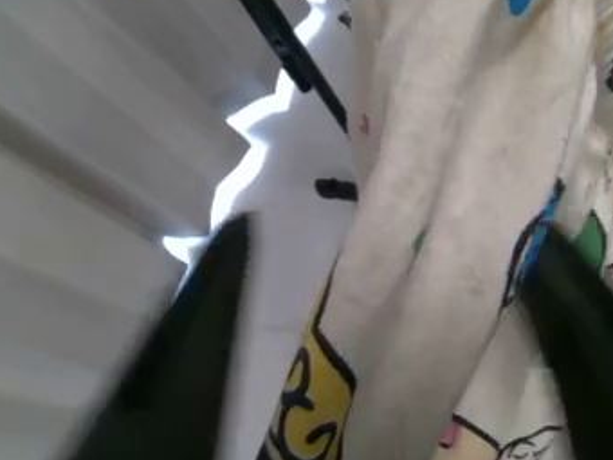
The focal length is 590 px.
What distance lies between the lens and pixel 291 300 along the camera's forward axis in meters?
1.301

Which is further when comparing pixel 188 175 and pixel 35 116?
pixel 188 175

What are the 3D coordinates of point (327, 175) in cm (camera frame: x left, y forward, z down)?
(-5.0, 139.6, -12.7)

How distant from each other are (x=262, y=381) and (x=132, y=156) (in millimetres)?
536

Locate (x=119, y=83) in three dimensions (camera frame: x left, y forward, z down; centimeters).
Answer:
(35.6, 114.4, -27.9)

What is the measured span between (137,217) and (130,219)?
0.074 feet

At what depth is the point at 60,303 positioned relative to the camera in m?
1.090

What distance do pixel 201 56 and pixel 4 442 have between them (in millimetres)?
871

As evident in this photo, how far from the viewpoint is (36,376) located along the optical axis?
1066 millimetres

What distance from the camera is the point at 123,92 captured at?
3.778ft

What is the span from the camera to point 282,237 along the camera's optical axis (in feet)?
4.508

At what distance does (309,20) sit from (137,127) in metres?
0.646

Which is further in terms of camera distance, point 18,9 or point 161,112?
point 161,112

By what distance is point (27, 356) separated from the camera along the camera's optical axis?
3.415 ft

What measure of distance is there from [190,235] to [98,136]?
0.341 metres

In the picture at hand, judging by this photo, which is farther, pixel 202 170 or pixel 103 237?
pixel 202 170

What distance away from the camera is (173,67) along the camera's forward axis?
1249mm

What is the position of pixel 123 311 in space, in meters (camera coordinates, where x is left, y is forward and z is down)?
(0.375, 1.221, 0.168)

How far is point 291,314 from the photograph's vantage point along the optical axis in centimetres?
128.7

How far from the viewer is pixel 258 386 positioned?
1.234 m

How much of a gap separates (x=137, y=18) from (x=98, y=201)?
1.190 feet

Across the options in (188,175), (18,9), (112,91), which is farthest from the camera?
(188,175)

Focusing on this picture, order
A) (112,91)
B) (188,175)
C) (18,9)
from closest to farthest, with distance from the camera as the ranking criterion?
(18,9), (112,91), (188,175)
